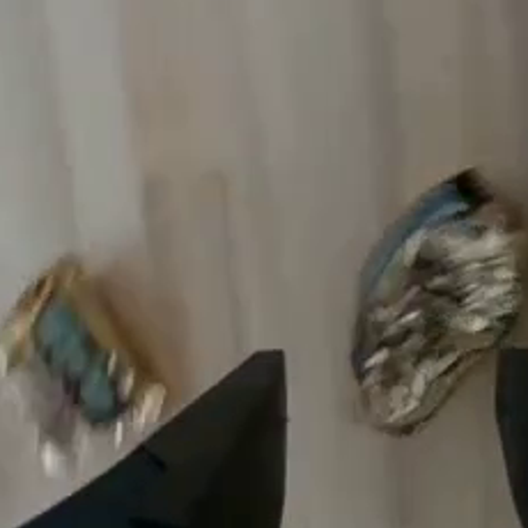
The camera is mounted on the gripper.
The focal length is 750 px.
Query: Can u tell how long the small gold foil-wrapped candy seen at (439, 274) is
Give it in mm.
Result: 42 mm.
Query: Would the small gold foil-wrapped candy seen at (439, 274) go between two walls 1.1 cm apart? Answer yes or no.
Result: No.
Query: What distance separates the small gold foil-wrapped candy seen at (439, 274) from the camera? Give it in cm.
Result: 13.2 cm.
